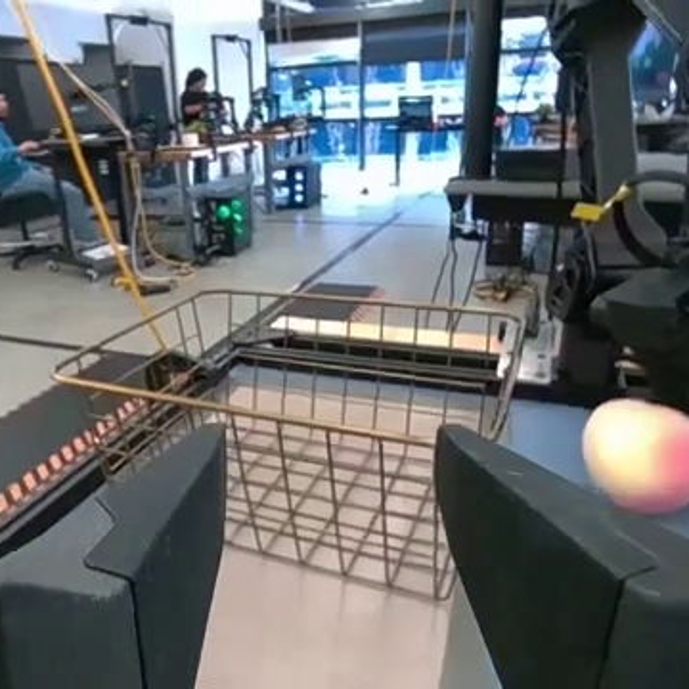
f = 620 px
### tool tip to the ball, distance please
~380 millimetres

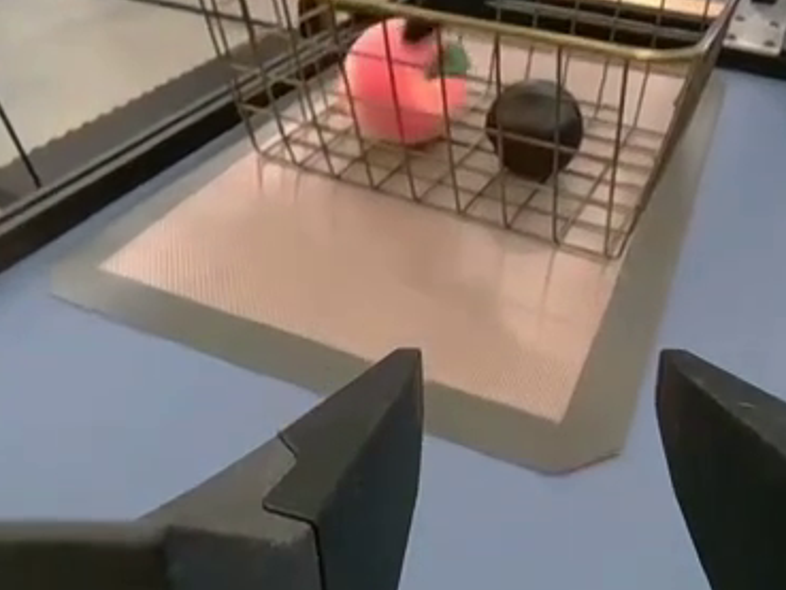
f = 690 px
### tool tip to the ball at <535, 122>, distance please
~299 millimetres

